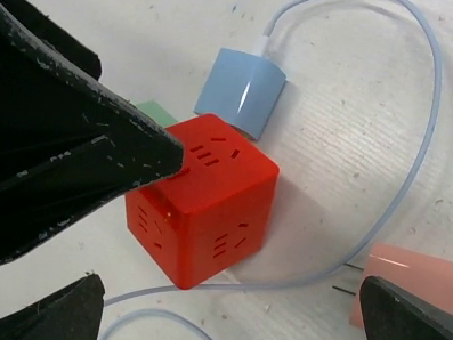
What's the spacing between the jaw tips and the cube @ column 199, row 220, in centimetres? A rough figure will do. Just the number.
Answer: 6
